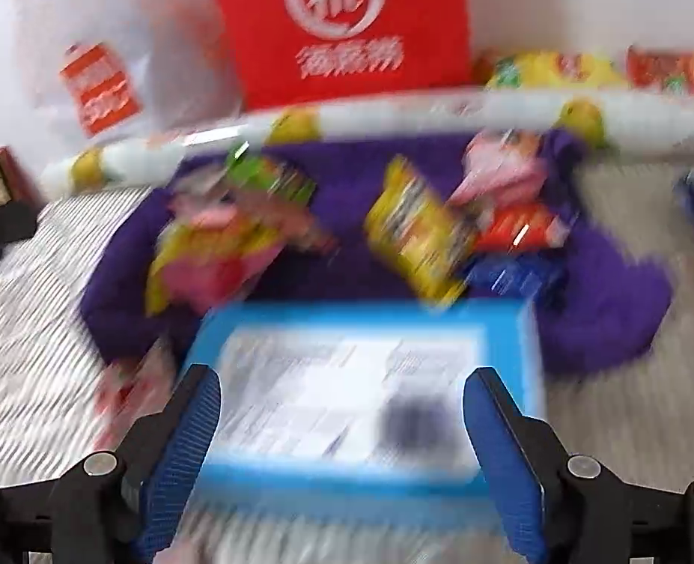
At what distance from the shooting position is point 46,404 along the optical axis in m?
0.275

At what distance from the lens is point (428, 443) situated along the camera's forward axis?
162 millimetres

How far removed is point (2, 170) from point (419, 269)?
0.813 m

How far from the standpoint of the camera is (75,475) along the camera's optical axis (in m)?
0.068

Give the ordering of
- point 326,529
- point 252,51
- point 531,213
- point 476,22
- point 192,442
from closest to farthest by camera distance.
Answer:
point 192,442, point 326,529, point 531,213, point 252,51, point 476,22

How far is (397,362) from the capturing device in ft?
0.616

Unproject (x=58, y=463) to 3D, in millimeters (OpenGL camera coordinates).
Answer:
(-184, -120, -238)

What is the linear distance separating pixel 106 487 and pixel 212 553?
159 mm

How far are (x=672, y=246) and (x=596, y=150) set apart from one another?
0.113 m

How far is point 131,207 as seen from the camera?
1.458 feet

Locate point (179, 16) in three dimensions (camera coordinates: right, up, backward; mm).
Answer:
(-168, 262, -382)

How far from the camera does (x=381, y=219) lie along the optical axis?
0.294m

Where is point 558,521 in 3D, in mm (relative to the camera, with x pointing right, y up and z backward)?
(36, -42, -66)

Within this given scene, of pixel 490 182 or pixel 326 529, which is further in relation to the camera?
pixel 490 182

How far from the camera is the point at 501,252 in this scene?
26.1cm

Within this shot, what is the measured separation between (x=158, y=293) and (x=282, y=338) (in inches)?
4.27

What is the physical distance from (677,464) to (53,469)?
0.361 m

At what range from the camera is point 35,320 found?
1.123 feet

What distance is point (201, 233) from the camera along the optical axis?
289 mm

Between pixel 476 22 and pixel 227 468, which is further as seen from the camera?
pixel 476 22

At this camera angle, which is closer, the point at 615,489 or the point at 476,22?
the point at 615,489

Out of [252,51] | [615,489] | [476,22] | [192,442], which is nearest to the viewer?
[615,489]

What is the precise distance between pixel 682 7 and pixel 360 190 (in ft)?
1.467
